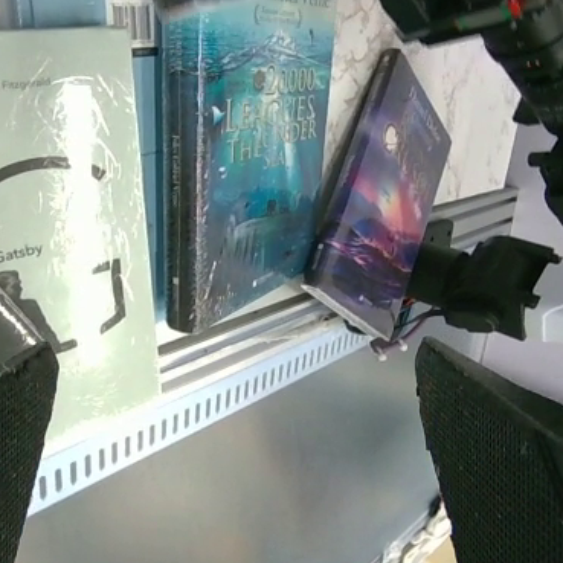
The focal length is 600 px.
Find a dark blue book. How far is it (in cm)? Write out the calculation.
Pixel: (380, 203)
Opposite edges: (345, 317), (417, 81)
Span in the image = sqrt((417 - 345)^2 + (317 - 81)^2) = 247 px
True span ≈ 21.8 cm
Depth = focal length * true span / span in the image = 600 * 21.8 / 247 = 53.0 cm
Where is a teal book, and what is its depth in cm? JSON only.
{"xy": [246, 63], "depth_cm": 34.2}
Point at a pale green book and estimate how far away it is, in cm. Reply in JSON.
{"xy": [8, 130], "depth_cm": 26.9}
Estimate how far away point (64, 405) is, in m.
0.332
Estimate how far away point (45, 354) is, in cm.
14.2
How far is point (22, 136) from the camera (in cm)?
27.4
